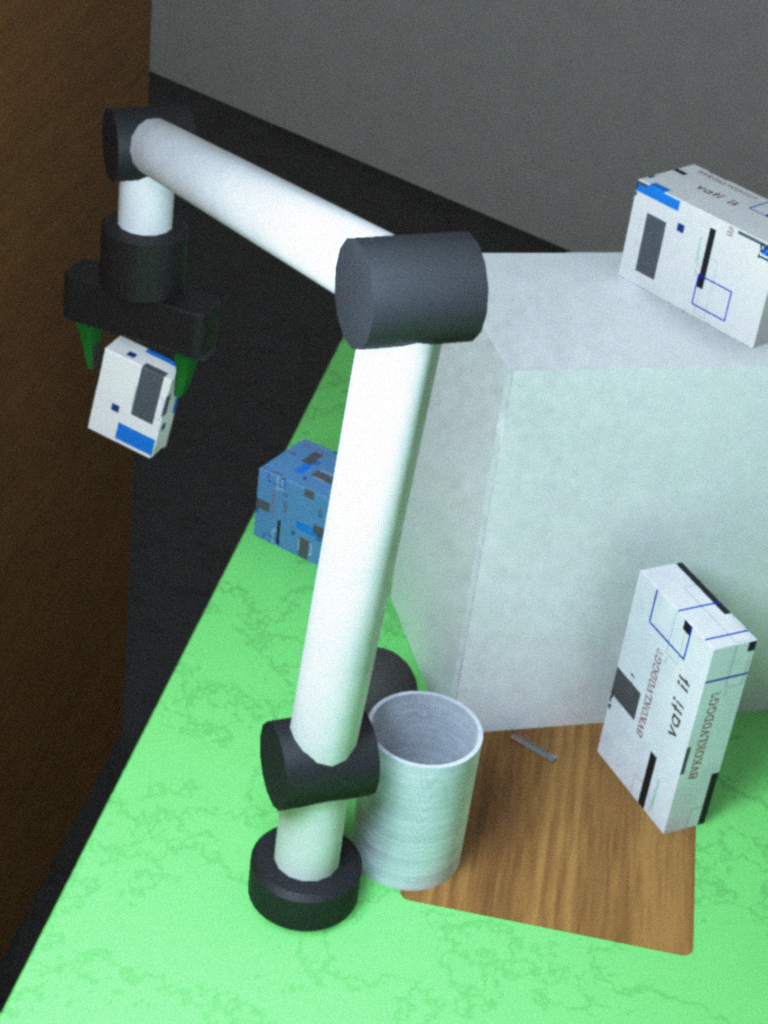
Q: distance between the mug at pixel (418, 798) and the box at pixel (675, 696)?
About 21 centimetres apart.

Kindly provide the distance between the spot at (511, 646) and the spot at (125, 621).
124 centimetres or so.

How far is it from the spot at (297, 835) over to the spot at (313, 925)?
They're about 7 centimetres apart.

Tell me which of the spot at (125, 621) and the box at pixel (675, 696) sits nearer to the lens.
Going with the box at pixel (675, 696).

